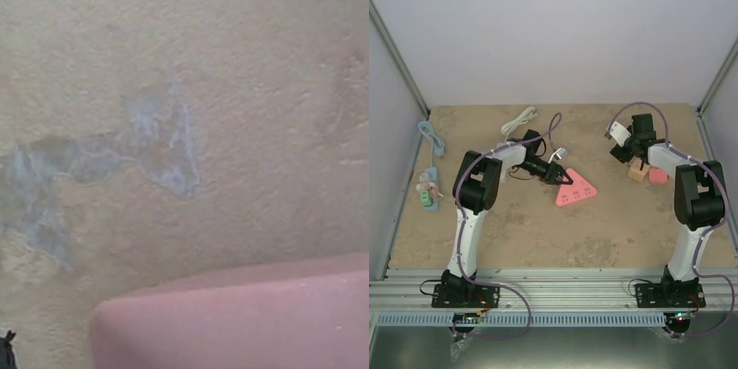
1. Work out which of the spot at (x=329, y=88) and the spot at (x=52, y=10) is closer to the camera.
The spot at (x=52, y=10)
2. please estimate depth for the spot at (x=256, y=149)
About 7.2 inches
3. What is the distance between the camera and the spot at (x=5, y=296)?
About 6.1 inches
